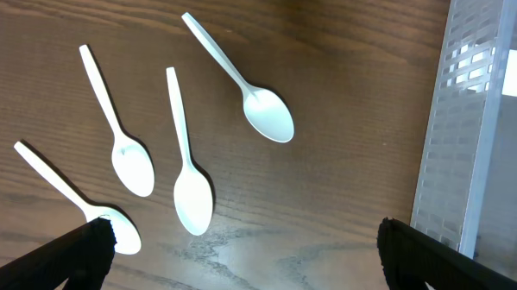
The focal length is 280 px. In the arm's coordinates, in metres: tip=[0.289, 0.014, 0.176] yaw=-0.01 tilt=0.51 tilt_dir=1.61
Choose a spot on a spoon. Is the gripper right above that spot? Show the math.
Spoon: pixel (267, 111)
Where the gripper would land: (246, 179)
Gap right in the picture ≈ 0.019 m
Gap up in the picture ≈ 0.067 m
Picture right, in the arm's axes = (cos(yaw), sin(yaw)) = (cos(-0.01), sin(-0.01)) = (1.000, -0.010)
Picture up, in the arm's axes = (-sin(yaw), cos(yaw)) = (0.010, 1.000)
Move = gap right × picture right + gap up × picture up = 0.019 × (1.000, -0.010) + 0.067 × (0.010, 1.000) = (0.020, 0.067) m
New position = tip + move = (0.289, 0.014) + (0.020, 0.067) = (0.309, 0.081) m
Distance to move = √(0.020² + 0.067²) = 0.070 m
Lined up (within 0.02 m)? 0.070 ≥ 0.02, so no
